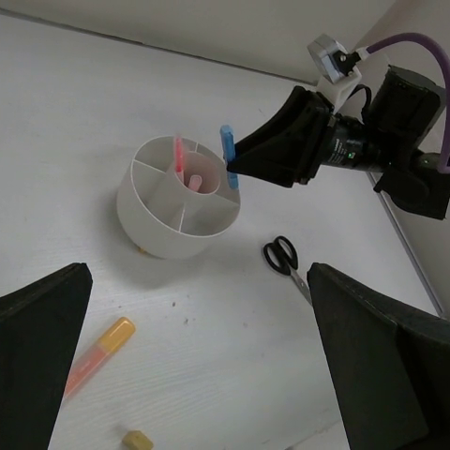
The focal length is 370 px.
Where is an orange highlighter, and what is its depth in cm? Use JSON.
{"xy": [115, 337], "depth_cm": 40.8}
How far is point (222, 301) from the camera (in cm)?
51.3
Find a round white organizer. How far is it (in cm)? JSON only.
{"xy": [172, 220], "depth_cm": 44.7}
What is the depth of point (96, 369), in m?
0.39
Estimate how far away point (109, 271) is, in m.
0.46
